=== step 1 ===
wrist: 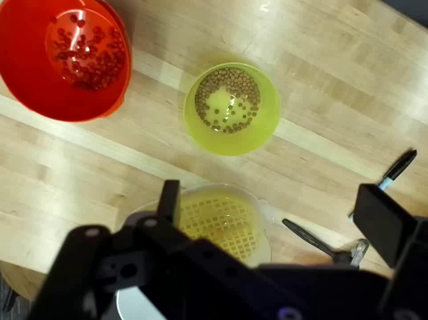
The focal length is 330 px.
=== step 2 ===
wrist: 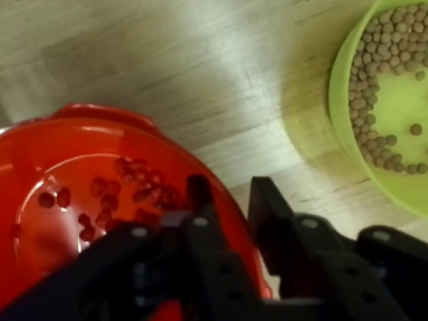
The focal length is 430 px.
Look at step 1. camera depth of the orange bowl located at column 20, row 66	35.9 centimetres
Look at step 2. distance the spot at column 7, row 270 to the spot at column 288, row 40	18.8 centimetres
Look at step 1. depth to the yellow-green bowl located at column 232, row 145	44.2 centimetres
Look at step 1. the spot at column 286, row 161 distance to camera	48.4 centimetres
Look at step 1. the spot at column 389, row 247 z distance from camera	13.3 centimetres
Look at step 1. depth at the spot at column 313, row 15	39.8 centimetres
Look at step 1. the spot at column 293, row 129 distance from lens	46.3 centimetres
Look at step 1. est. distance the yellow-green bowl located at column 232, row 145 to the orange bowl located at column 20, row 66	26.6 centimetres
